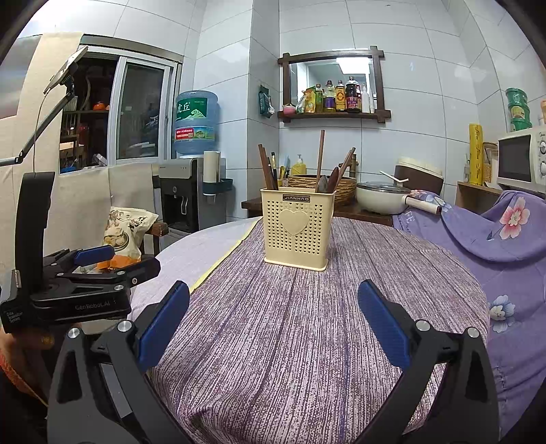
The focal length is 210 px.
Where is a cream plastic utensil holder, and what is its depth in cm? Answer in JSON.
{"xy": [296, 214], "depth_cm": 39.4}
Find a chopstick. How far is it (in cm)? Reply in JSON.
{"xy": [349, 154], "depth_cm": 41.3}
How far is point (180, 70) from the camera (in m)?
1.101
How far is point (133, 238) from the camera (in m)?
0.584
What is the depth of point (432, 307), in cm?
24.7
